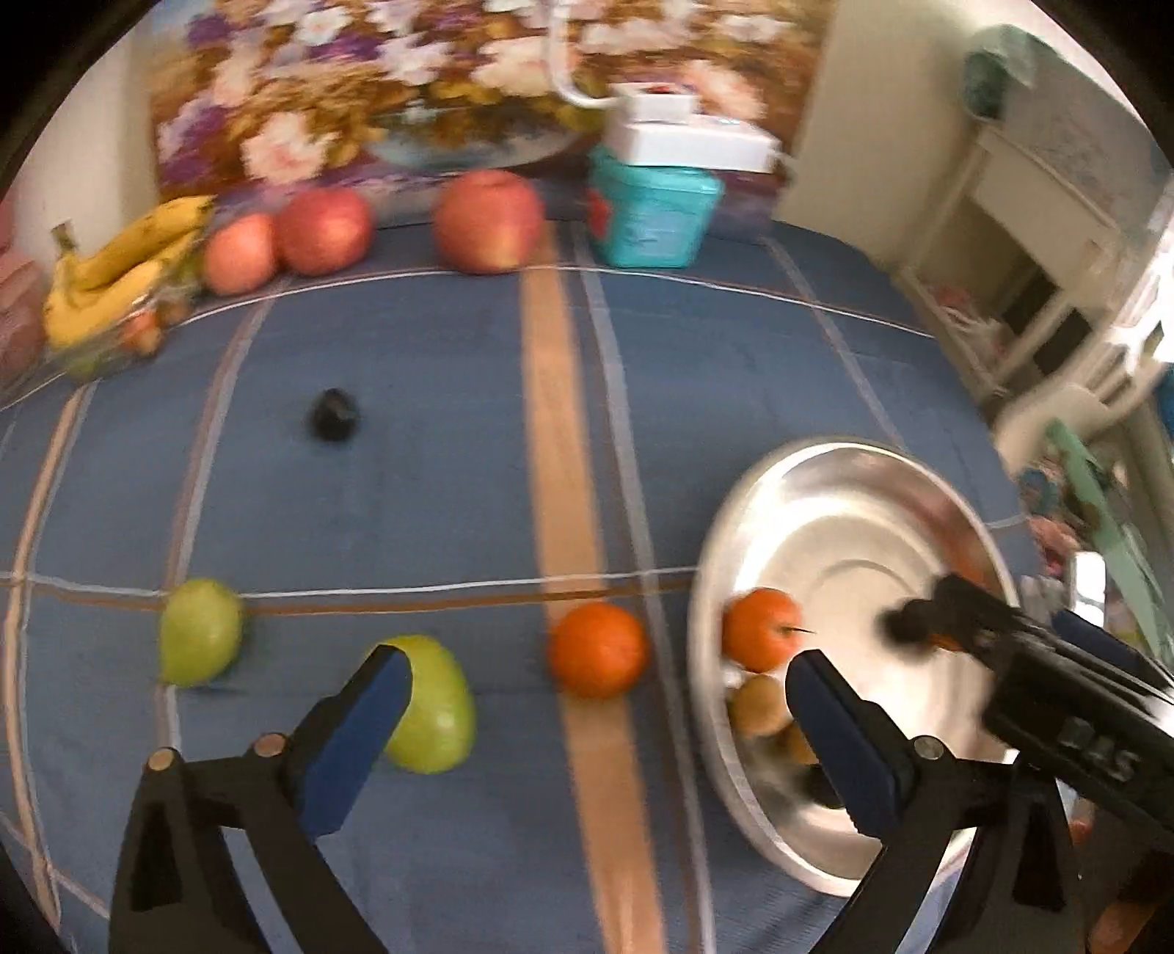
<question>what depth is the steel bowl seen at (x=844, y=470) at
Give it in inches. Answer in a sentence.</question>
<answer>The range from the camera to the steel bowl seen at (x=844, y=470) is 8.6 in.</answer>
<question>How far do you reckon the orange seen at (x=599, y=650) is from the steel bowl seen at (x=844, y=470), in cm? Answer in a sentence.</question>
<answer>Between the orange seen at (x=599, y=650) and the steel bowl seen at (x=844, y=470), the distance is 16.7 cm.</answer>
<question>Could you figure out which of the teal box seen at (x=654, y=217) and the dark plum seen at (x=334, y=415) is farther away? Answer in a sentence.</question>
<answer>Ranking the teal box seen at (x=654, y=217) and the dark plum seen at (x=334, y=415) by depth, the farther comes out as the teal box.</answer>
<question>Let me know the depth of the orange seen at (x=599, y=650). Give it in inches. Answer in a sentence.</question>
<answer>The distance from the camera to the orange seen at (x=599, y=650) is 6.1 in.</answer>
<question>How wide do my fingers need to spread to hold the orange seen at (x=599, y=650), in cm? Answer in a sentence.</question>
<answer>The orange seen at (x=599, y=650) measures 3.7 cm across.</answer>
